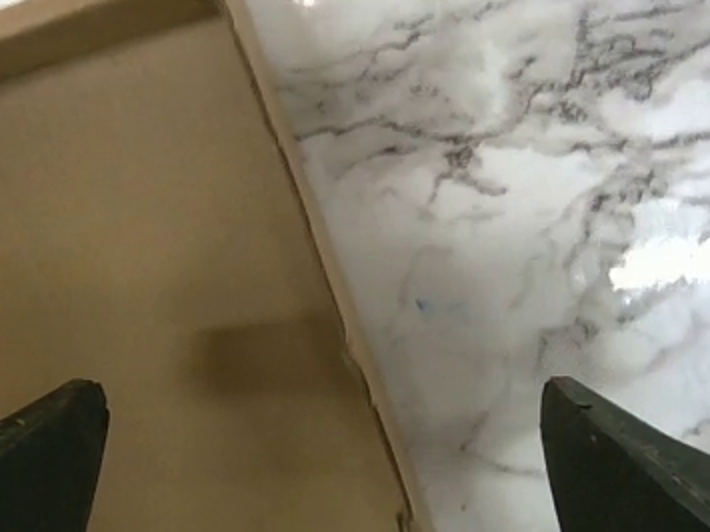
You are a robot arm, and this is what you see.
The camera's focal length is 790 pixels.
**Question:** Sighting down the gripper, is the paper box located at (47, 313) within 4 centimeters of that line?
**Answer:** No.

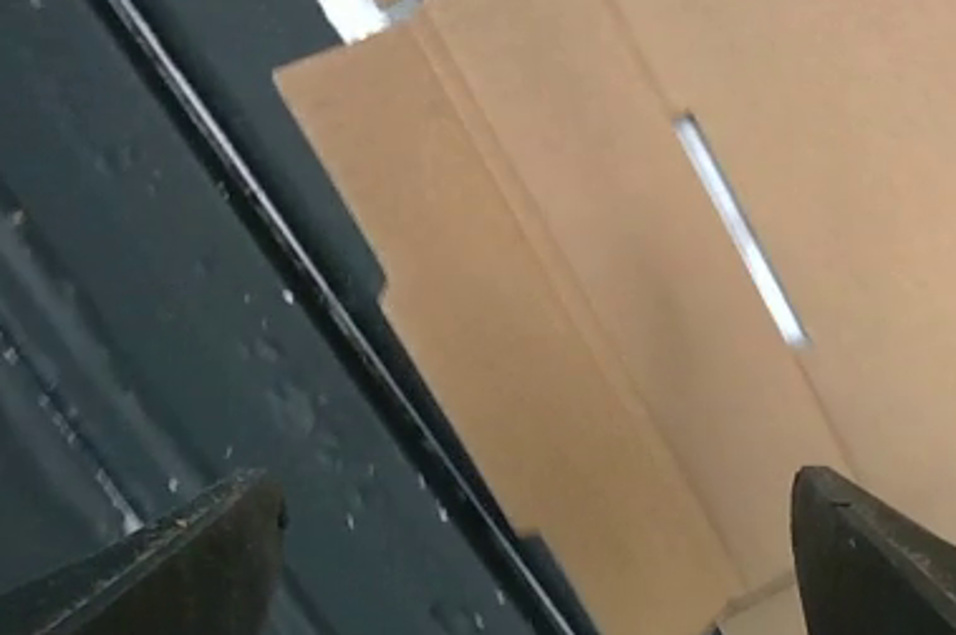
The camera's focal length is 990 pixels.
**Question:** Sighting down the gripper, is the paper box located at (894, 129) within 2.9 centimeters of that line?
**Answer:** No.

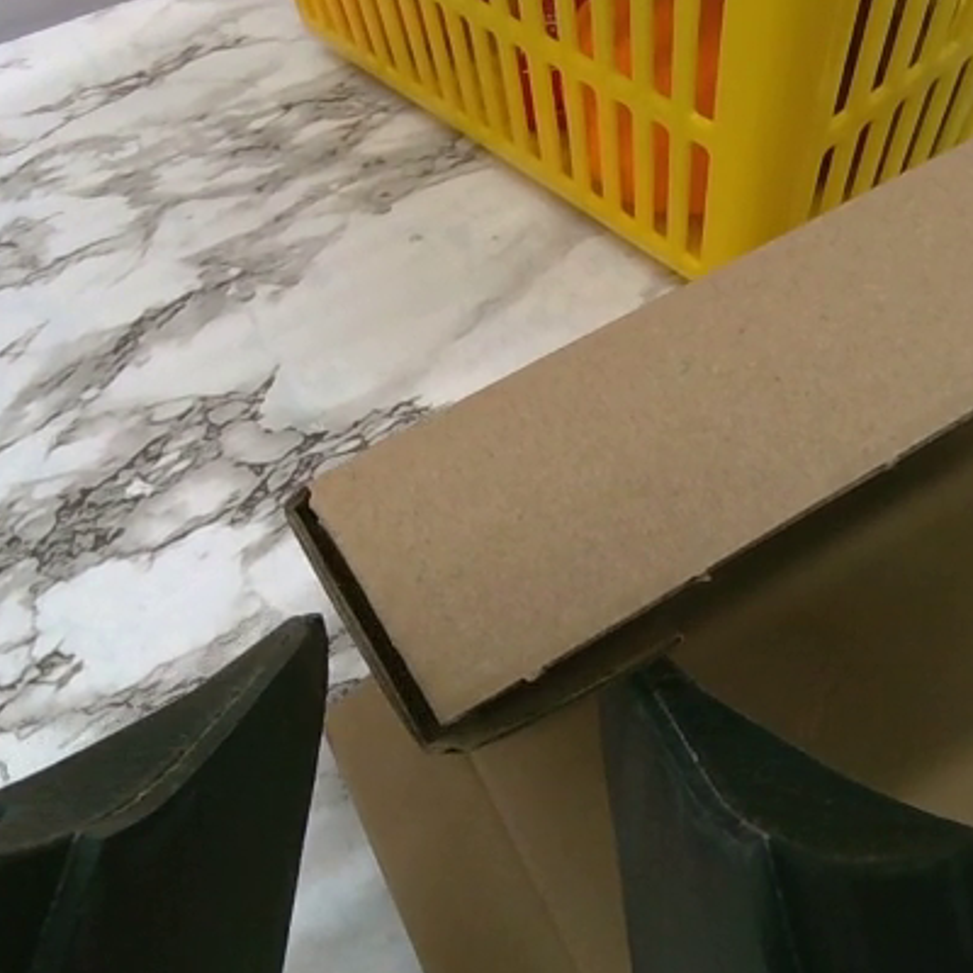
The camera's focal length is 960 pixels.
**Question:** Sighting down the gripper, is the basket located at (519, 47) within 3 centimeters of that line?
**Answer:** Yes.

